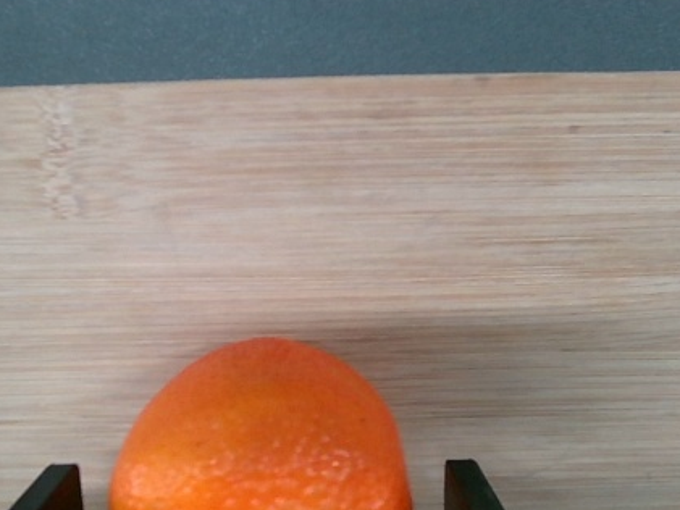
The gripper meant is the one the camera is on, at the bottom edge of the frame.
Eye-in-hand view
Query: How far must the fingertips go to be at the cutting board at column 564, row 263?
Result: Roughly 10.1 centimeters.
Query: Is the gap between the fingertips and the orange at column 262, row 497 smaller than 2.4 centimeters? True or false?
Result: False.
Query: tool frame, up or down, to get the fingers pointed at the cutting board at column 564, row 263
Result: Up.
